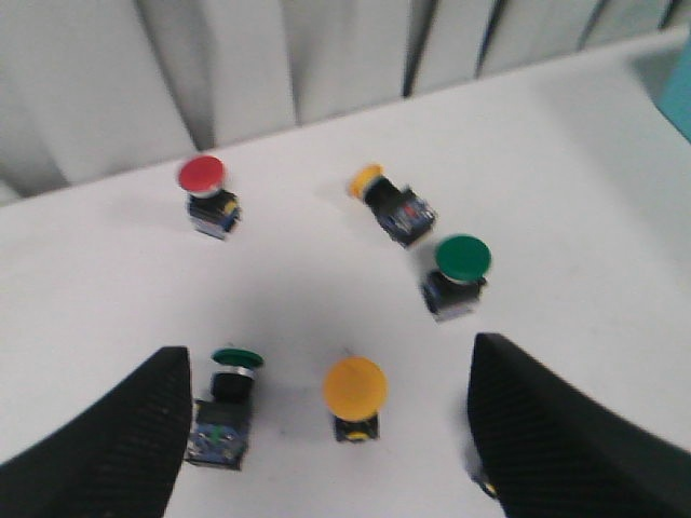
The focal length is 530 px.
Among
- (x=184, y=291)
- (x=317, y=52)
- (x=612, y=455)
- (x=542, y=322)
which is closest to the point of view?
(x=612, y=455)

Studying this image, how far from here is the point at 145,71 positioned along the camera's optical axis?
0.440 metres

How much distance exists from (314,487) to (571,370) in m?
0.202

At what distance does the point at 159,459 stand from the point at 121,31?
1.281ft

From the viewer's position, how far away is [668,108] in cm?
53.0

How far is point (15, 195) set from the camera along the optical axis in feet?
1.683

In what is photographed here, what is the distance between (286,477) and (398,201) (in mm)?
229

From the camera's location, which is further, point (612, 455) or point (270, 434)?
point (270, 434)

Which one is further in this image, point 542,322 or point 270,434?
point 542,322

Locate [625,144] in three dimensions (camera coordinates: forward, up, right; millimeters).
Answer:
(517, 88, 271)

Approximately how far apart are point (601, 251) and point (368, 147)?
0.233 m

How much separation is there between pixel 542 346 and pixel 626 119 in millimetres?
276

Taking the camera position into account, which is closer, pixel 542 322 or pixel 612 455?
pixel 612 455

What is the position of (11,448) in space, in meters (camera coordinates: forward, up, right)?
(0.380, -0.152, -0.239)

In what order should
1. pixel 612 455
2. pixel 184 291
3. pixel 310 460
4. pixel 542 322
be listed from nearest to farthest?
pixel 612 455
pixel 310 460
pixel 542 322
pixel 184 291

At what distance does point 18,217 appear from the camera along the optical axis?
50.1cm

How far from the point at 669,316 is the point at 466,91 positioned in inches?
11.72

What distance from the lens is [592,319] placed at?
16.27 inches

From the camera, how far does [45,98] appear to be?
43.0 cm

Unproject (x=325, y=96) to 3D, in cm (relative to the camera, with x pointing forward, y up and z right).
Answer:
(53.8, 14.1, -2.1)

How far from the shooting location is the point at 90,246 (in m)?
0.477

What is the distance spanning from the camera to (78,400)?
0.398 metres

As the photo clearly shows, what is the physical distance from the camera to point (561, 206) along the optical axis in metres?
0.477
